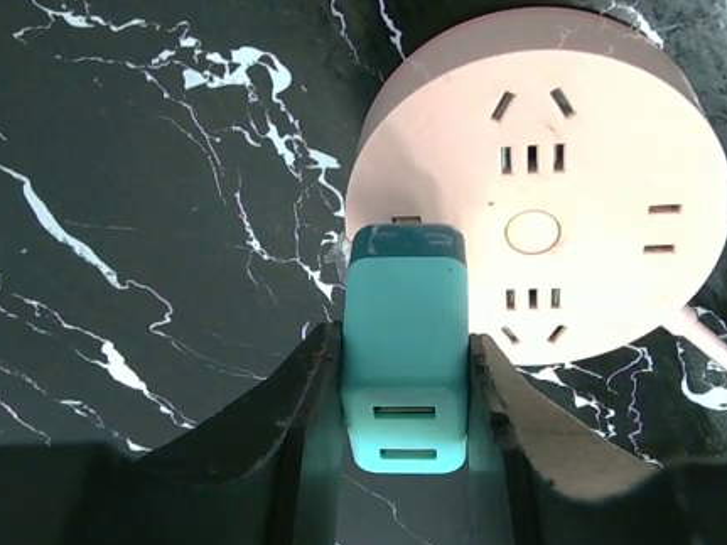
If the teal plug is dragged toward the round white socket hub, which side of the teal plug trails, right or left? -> Left.
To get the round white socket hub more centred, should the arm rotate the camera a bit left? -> No.
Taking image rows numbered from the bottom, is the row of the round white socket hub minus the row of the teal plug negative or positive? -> Positive.
